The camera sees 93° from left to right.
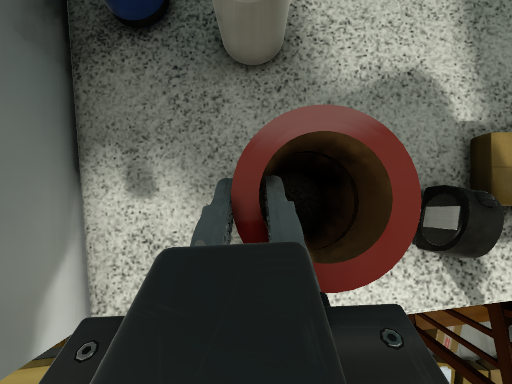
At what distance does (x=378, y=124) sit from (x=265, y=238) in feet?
0.305

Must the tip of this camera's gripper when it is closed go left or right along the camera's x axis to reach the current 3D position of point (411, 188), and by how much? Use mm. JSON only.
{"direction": "right", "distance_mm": 92}

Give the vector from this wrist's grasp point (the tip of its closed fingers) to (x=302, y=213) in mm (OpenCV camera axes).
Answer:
(58, 28, 114)

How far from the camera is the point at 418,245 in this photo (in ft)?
0.884

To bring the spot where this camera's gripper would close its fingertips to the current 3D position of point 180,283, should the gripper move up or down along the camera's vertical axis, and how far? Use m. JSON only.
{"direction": "down", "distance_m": 0.019}

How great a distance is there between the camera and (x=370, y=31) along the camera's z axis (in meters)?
0.298

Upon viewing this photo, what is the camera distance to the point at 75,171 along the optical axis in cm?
29.1

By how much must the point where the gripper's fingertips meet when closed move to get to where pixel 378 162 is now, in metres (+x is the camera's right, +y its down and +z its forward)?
(0.076, -0.014, -0.026)

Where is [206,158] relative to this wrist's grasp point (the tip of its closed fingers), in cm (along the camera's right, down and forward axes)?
(-5.5, -3.7, 12.1)

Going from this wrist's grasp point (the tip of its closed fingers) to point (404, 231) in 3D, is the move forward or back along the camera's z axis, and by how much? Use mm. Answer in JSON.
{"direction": "back", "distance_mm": 33}

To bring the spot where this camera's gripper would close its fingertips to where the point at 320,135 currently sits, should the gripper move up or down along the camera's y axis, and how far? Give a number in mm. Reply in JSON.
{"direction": "up", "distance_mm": 32}

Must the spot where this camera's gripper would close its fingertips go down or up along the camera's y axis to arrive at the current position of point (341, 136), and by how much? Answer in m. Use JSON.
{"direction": "up", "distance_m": 0.031}

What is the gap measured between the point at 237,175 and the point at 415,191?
4.00 inches

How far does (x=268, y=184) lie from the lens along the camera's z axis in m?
0.152

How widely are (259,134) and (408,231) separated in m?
0.101

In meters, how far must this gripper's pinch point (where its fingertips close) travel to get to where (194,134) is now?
0.157

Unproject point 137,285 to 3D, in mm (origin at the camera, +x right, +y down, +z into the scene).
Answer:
(-137, 108, 280)

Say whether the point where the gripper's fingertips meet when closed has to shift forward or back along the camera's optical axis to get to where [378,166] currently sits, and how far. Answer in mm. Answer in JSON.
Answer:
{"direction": "back", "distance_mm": 24}

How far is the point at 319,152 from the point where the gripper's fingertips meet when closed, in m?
0.064

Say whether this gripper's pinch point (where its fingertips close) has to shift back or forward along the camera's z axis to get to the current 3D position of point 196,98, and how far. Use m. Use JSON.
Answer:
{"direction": "forward", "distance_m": 0.128}
